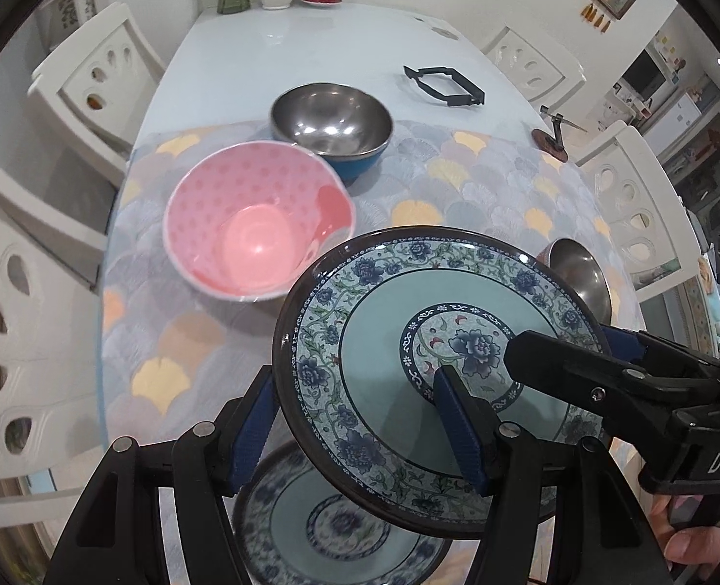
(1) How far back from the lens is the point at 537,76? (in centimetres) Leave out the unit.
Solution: 52
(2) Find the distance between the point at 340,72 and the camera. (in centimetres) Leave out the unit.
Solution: 37
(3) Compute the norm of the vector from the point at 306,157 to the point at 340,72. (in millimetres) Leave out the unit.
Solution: 282
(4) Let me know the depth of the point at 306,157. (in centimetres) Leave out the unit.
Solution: 21
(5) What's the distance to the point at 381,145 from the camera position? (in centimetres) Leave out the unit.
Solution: 24
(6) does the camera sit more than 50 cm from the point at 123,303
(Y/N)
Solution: N
